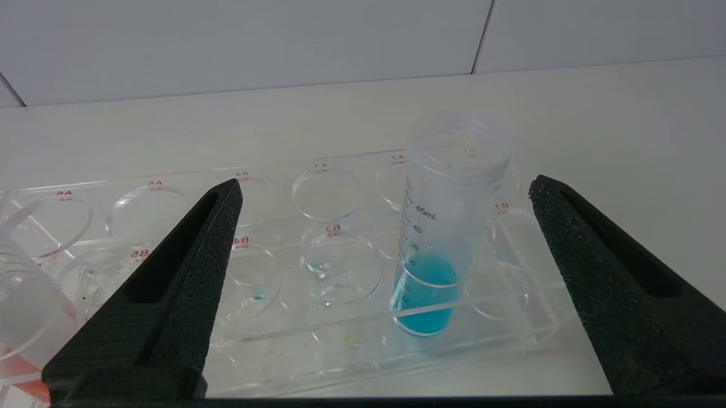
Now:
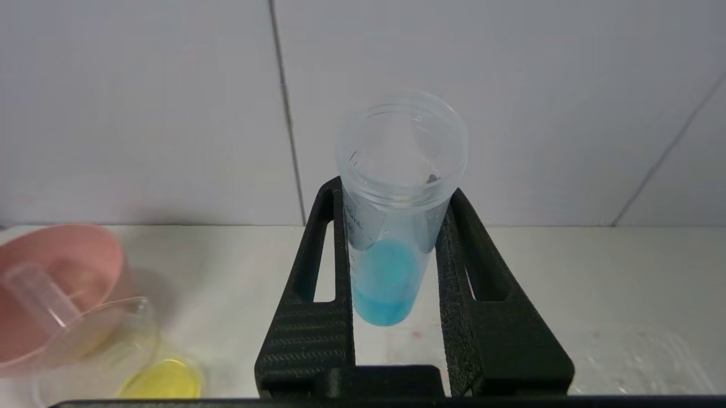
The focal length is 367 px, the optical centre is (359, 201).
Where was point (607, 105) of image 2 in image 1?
out of view
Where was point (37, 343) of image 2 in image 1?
out of view
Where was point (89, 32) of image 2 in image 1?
out of view
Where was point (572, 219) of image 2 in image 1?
[416, 63]
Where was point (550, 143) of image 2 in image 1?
out of view
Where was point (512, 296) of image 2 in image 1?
on the gripper
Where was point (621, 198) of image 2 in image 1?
[469, 21]
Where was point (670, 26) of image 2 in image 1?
out of view
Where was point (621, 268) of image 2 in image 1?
[476, 115]
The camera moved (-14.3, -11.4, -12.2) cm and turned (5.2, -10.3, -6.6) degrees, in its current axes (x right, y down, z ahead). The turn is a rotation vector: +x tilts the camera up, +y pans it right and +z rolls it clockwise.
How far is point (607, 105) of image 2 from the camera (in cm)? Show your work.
Same point in image 1: out of view, so can't triangulate
Depth ≈ 34.6 cm
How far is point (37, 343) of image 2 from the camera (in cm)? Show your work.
Same point in image 1: out of view, so can't triangulate
Depth ≈ 35.6 cm
